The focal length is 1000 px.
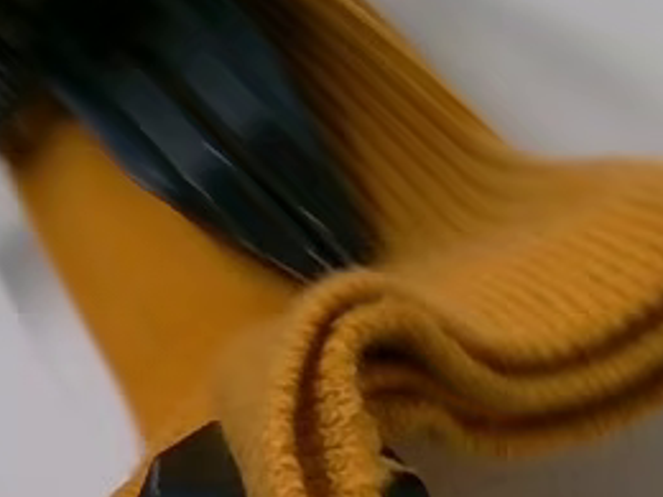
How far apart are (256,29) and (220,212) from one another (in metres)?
0.030

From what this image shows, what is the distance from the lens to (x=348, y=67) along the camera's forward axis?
0.552 ft

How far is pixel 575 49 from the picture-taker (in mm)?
190

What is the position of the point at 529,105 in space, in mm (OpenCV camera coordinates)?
(34, -25, 185)

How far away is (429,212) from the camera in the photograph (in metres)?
0.152

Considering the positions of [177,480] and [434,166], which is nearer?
[177,480]

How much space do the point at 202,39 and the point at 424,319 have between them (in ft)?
0.296

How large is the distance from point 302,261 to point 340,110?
31 millimetres

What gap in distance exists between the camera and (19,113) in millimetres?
192

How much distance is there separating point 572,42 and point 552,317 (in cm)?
10.7

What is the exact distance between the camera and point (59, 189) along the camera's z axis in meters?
0.187

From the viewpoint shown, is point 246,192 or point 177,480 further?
point 246,192

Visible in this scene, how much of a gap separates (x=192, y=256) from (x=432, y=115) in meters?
0.043

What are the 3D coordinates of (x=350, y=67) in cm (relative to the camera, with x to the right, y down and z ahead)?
(0.2, -2.9, 16.8)

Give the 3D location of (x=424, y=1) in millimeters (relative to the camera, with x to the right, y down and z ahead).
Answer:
(18, -49, 210)

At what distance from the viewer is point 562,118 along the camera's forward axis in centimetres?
18.1

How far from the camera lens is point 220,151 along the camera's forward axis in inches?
6.03

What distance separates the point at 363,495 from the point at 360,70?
0.108 metres

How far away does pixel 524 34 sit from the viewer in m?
0.196

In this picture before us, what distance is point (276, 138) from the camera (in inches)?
5.99
